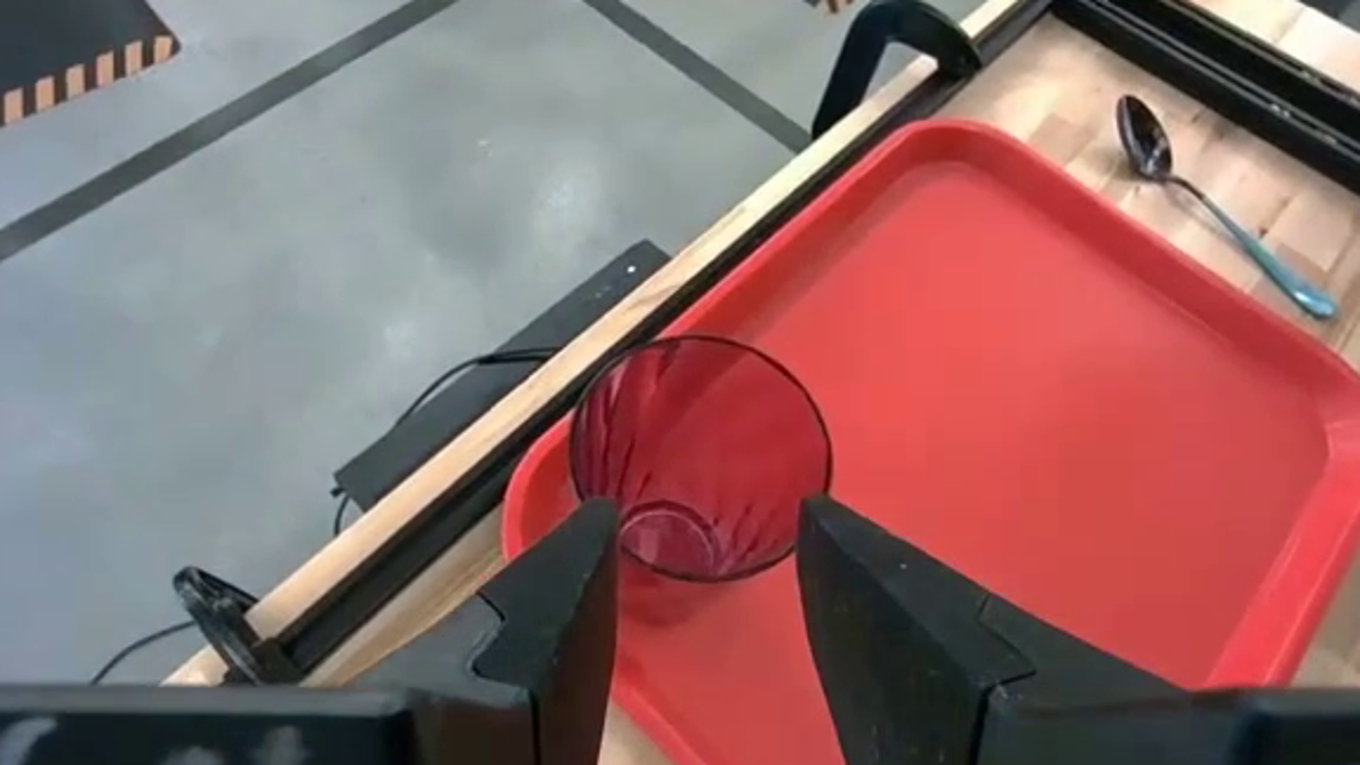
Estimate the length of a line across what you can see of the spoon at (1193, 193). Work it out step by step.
Actual size ≈ 19.1 cm
Edge pixels: (1116, 113), (1307, 313)
Size in pixels = √((1307 − 1116)² + (313 − 113)²) = 277 px
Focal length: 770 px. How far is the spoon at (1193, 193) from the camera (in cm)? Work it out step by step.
Depth = focal length × actual size / size in pixels = 770 × 19.1 / 277 = 53.1 cm
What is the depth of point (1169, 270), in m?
0.50
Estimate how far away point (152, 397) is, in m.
1.38
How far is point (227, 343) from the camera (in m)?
1.44
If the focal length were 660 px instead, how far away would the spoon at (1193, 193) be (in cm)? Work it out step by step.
Depth = focal length × actual size / size in pixels = 660 × 19.1 / 277 = 45.5 cm
